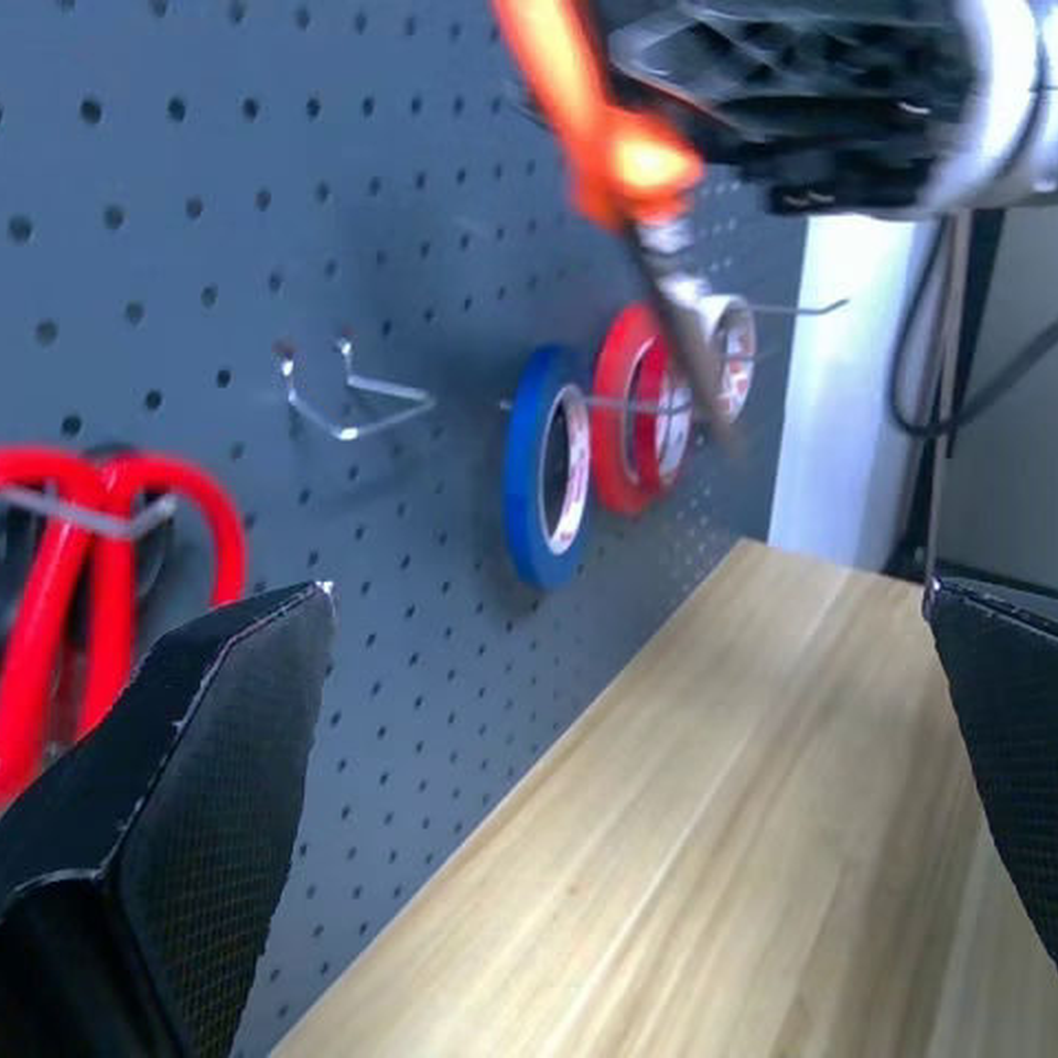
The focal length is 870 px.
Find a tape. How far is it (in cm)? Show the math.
Pixel: (541, 534)
Endpoints: (546, 347), (546, 587)
Span in the image = 587 − 347 = 240 px
Real span ≈ 11.6 cm
Depth = focal length × real span / span in the image = 870 × 11.6 / 240 = 42.0 cm
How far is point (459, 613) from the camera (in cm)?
39.0
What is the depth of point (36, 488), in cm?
18.5
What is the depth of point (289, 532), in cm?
28.6
